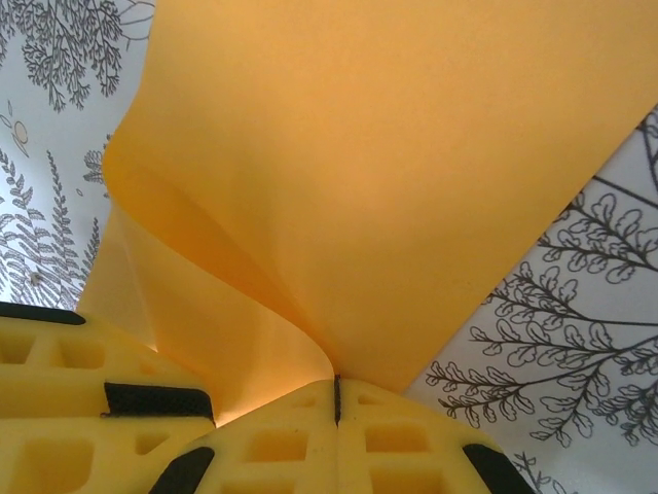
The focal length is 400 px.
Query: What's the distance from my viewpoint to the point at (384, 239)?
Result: Approximately 3.1 in.
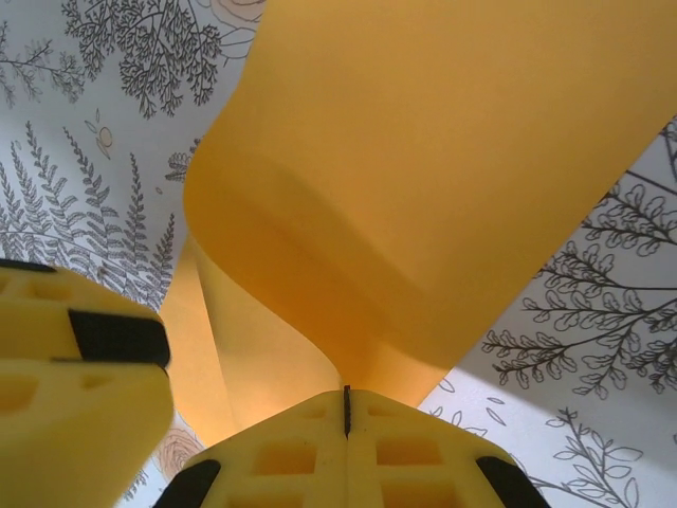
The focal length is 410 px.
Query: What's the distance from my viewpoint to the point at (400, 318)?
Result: Approximately 4.3 in.
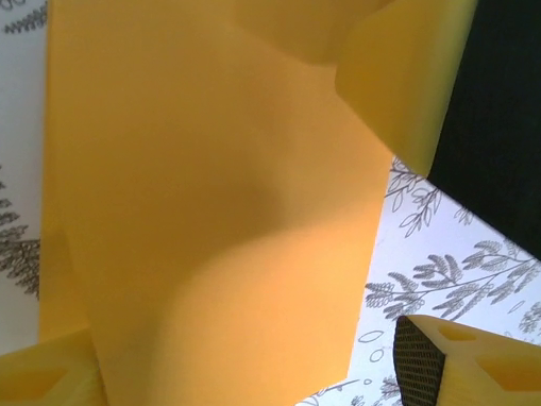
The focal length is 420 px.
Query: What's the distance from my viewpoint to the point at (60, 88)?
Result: Approximately 3.2 in.
